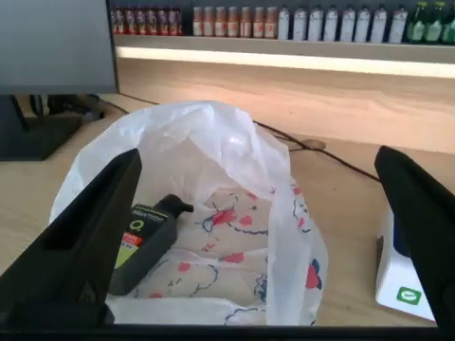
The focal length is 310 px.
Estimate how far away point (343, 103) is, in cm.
55.7
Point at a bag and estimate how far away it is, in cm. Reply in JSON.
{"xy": [240, 273], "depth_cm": 33.9}
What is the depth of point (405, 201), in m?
0.103
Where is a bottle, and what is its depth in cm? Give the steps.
Location: (151, 232)
Opposite edges: (113, 294), (171, 194)
Size in pixels = √((171 − 113)² + (294 − 194)²) = 116 px
Real size ≈ 13.5 cm
Depth = focal length × real size ÷ size in pixels = 310 × 13.5 ÷ 116 = 36.1 cm
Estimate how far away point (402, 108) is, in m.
0.528
